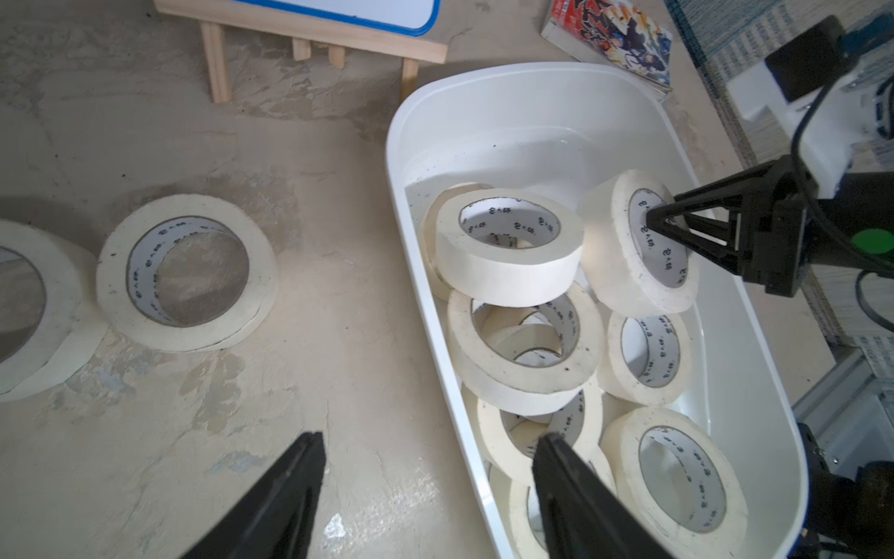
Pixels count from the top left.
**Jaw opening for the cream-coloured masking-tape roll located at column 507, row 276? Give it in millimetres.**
~104 mm.

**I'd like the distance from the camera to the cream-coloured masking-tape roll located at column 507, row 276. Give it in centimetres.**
~21.4 cm.

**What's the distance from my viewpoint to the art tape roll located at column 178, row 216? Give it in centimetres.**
~23.8 cm.

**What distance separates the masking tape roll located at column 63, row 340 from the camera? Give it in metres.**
~0.206 m.

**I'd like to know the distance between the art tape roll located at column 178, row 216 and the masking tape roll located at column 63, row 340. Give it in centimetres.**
~10.2 cm.

